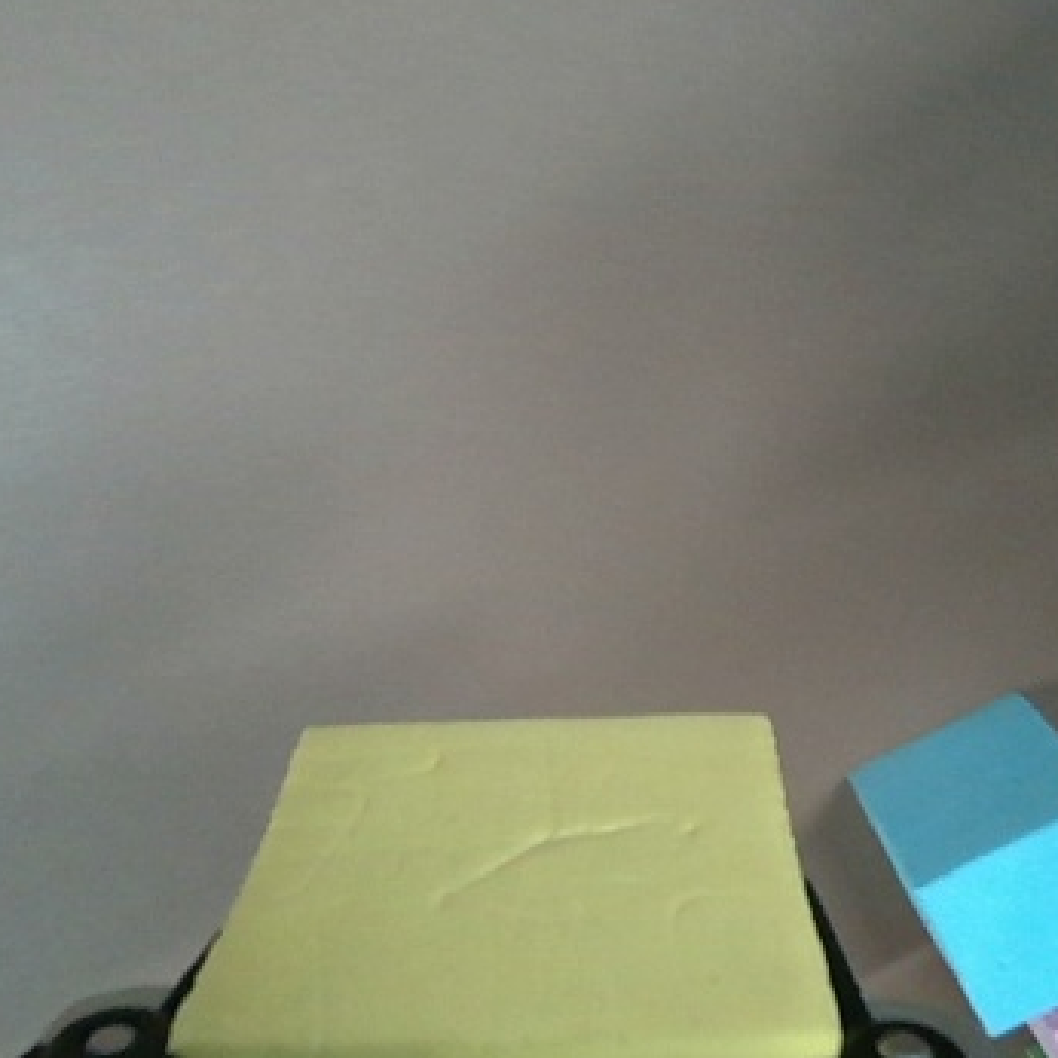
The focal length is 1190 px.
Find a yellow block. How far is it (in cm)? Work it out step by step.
Position in the image: (512, 995)
Edge pixels: (200, 976), (824, 976)
Size in the image = 824 - 200 = 624 px
Physical size ≈ 6.3 cm
Distance from the camera = focal length × physical size / size in the image = 1190 × 6.3 / 624 = 12.0 cm
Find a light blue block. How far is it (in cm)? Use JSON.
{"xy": [1013, 854], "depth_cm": 31.2}
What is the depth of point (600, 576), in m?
0.341
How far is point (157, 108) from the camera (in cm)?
28.9
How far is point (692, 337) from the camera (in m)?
0.321
